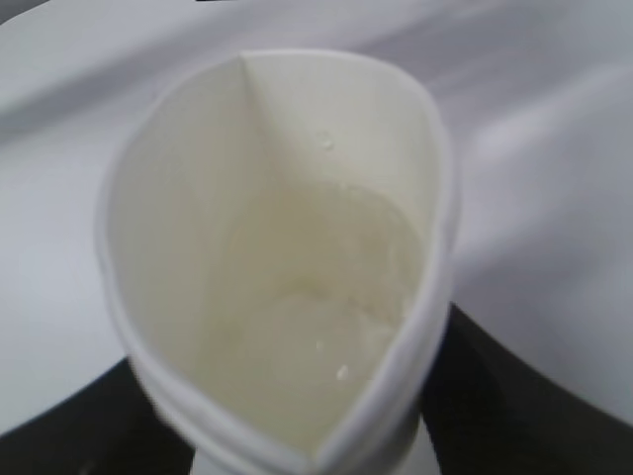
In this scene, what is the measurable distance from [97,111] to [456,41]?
0.266 meters

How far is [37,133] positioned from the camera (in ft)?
1.244

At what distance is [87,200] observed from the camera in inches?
11.81

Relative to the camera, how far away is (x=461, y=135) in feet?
0.799

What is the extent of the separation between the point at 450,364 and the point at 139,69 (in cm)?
38.5

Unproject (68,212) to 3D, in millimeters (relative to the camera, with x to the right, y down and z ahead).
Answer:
(-152, -4, 298)

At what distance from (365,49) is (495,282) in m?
0.195

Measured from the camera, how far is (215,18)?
1.402 feet

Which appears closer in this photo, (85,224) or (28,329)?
(28,329)

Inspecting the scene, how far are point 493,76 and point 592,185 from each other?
0.300ft

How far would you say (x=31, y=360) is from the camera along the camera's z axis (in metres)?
0.227

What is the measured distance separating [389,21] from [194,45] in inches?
6.51

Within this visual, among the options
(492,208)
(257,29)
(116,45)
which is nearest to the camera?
(492,208)

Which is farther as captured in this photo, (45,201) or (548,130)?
(45,201)

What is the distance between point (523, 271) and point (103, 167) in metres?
0.262

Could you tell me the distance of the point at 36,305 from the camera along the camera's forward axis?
25.1 centimetres

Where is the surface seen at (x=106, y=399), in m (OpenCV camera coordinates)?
(-0.034, 0.028, 0.077)

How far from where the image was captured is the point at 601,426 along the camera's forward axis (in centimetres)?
6.6

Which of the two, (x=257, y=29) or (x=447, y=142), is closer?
(x=447, y=142)

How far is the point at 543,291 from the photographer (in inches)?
7.02

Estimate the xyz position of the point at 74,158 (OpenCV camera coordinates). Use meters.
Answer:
(-0.168, -0.042, 0.337)

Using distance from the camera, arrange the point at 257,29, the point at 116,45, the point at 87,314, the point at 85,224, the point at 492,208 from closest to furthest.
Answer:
the point at 492,208 < the point at 87,314 < the point at 85,224 < the point at 257,29 < the point at 116,45

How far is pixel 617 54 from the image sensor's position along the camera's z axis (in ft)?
0.817
